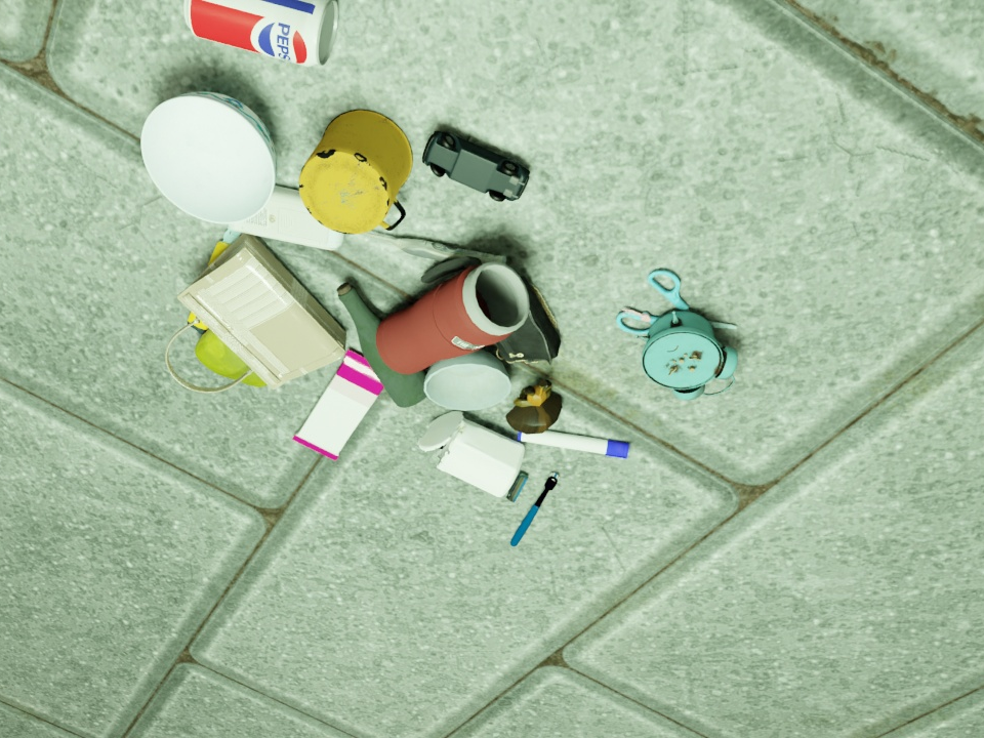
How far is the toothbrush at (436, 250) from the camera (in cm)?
106.7
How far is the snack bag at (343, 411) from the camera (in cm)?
125.4
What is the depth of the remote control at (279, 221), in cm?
106.7
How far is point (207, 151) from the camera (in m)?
0.964
